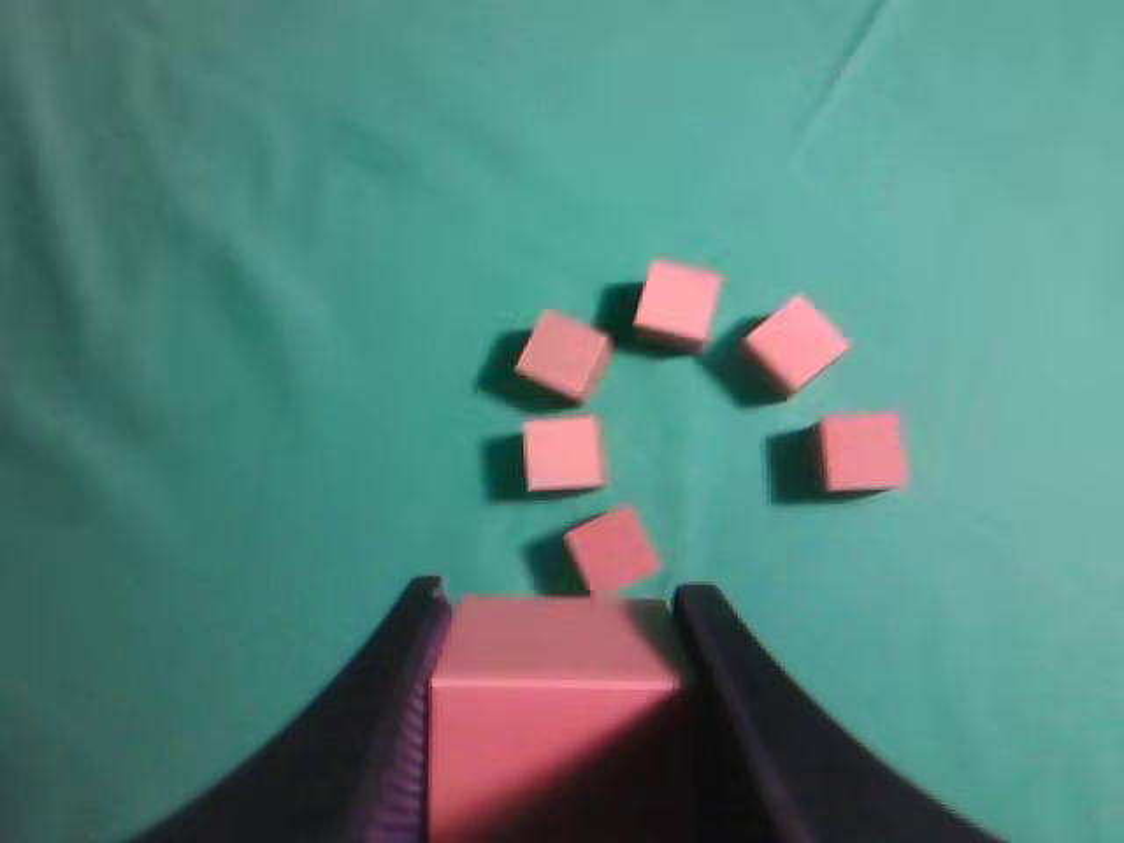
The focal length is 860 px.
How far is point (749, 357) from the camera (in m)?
0.376
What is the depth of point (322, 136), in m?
0.442
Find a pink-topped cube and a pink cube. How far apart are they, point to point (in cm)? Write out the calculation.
Pink-topped cube: pixel (861, 443), depth ≈ 35.1 cm
Pink cube: pixel (794, 343), depth ≈ 35.7 cm
Gap across the image ≈ 4.8 cm
Depth gap = 35.7 − 35.1 = 0.6 cm
Distance = √(gap across the image² + depth gap²) = √(4.8² + 0.6²) = 4.8 cm
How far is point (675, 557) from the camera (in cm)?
37.5
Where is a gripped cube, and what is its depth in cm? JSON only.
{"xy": [559, 694], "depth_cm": 9.4}
